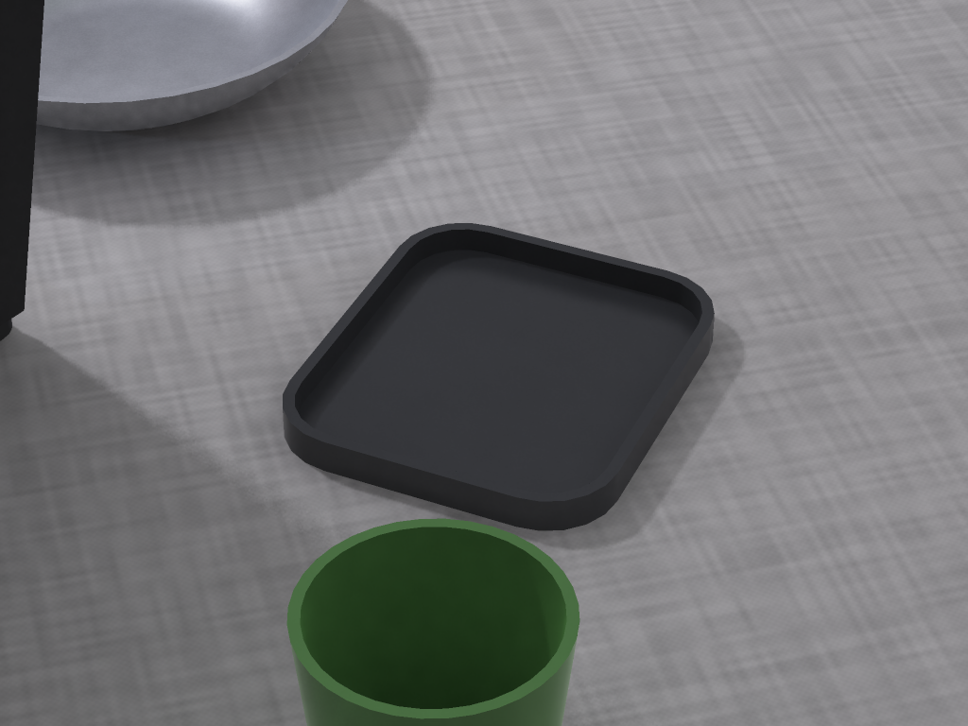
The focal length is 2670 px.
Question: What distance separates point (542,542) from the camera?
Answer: around 780 millimeters

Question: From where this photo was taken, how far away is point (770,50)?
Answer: around 1001 millimeters

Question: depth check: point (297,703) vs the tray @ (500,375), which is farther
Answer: the tray @ (500,375)

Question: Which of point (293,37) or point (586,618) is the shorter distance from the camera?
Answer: point (586,618)

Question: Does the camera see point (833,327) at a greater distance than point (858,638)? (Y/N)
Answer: Y

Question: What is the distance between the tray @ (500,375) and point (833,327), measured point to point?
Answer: around 112 millimeters

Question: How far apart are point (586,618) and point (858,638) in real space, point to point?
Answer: around 76 millimeters

